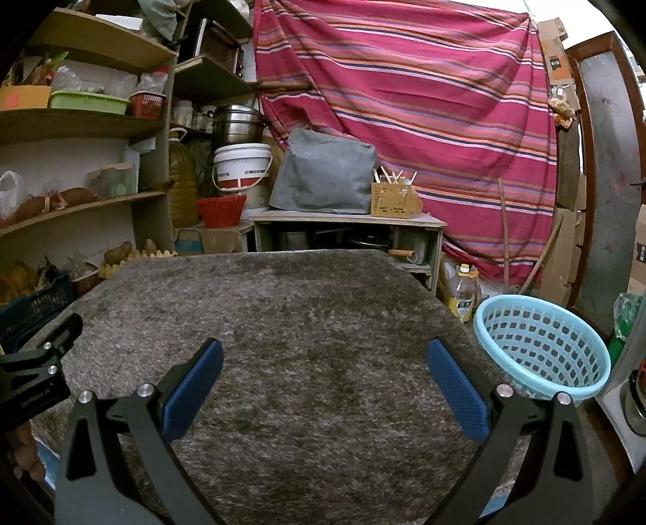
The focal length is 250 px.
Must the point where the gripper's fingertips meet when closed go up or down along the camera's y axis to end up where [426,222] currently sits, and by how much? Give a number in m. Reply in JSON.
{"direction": "up", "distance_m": 0.197}

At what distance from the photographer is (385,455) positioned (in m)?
0.137

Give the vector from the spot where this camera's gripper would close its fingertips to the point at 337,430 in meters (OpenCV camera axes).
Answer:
(0.009, 0.093, 0.035)

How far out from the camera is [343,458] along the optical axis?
138mm

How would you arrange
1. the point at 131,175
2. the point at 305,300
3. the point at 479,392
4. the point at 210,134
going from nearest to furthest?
the point at 479,392
the point at 305,300
the point at 131,175
the point at 210,134

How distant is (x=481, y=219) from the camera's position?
120.0 centimetres

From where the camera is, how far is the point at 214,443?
14.4 centimetres

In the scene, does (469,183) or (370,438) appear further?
(469,183)

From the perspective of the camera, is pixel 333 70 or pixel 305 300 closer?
pixel 305 300

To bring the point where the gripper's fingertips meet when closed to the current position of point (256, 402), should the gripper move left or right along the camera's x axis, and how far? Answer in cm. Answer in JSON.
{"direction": "left", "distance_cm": 6.2}

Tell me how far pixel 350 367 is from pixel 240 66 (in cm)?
159.4

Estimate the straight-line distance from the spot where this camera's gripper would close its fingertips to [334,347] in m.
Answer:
0.157

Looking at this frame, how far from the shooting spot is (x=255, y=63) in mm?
1092

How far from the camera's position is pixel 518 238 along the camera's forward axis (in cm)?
119.2

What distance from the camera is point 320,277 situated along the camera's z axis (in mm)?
483

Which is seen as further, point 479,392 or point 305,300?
point 305,300

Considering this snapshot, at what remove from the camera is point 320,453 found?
0.469ft

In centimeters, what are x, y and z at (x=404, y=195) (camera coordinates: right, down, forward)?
(31.0, -26.8, 89.6)

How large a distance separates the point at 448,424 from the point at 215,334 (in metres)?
0.285

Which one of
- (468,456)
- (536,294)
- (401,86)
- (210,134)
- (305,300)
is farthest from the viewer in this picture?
(536,294)

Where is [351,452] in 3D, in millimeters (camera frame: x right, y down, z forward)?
(20, 137, 143)

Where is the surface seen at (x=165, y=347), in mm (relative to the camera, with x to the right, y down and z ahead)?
(-204, 105, 259)

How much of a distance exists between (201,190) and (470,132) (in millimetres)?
1503

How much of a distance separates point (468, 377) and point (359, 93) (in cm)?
137.3

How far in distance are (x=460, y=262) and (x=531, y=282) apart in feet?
1.938

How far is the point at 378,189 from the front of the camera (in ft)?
2.985

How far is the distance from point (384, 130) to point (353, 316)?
112.5cm
